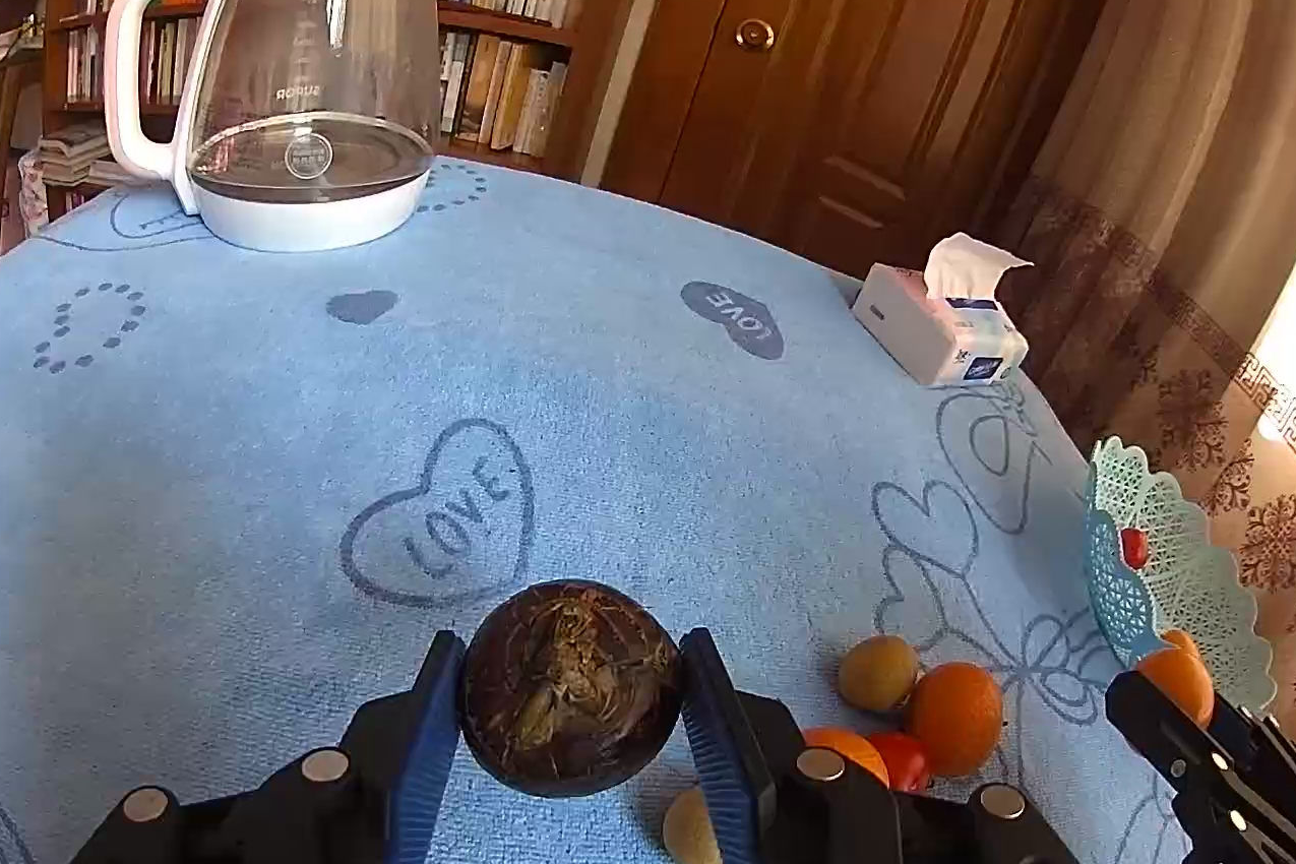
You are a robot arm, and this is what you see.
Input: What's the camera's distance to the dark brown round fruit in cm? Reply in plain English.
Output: It's about 10.0 cm away.
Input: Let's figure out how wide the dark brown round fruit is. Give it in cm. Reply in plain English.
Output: I'd put it at 3.9 cm.
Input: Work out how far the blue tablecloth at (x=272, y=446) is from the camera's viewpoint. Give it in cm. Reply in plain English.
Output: 19.8 cm, roughly.
